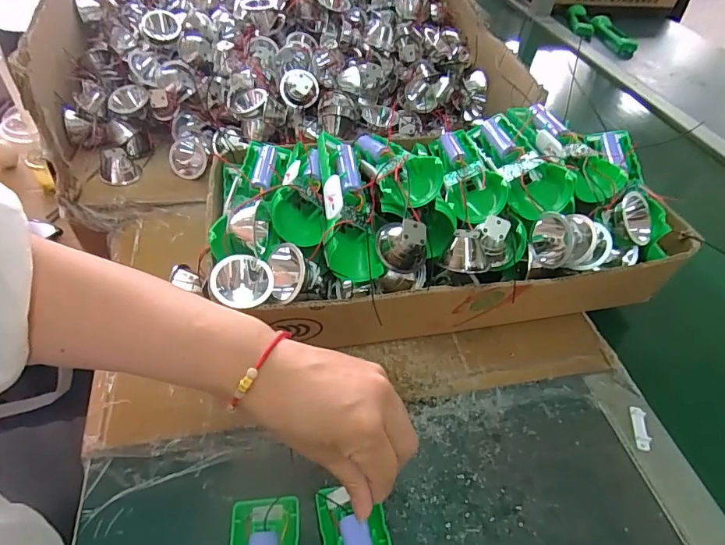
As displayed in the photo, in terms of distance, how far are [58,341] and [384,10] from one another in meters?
0.53

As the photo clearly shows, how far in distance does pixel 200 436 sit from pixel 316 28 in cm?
48.1

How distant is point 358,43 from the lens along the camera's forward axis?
55.9 cm

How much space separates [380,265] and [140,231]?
0.27 meters

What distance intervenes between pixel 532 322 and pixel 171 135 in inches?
17.94

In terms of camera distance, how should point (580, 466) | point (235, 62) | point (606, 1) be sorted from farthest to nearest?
point (606, 1) → point (235, 62) → point (580, 466)

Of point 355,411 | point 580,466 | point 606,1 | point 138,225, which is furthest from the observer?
point 606,1

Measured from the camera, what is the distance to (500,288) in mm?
362

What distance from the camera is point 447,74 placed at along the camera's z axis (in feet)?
1.86

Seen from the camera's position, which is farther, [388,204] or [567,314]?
[567,314]

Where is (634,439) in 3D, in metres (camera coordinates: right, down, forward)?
(0.207, 0.127, 0.352)

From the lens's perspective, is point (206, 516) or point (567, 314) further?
point (567, 314)

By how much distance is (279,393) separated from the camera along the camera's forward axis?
0.835 ft

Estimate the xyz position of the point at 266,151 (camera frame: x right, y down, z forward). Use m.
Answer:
(-0.093, -0.116, 0.447)

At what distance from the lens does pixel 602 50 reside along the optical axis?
2.917 ft

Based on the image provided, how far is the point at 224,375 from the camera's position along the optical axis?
0.26 metres

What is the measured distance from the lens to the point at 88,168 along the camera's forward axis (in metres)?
0.50

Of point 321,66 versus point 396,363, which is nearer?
point 396,363

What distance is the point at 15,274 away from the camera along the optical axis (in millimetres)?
250

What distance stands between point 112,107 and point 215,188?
0.19 metres

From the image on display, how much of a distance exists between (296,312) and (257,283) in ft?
0.13

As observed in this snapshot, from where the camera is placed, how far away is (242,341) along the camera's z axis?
0.872ft

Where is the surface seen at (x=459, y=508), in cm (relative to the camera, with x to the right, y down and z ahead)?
(6.7, 16.3, 32.0)
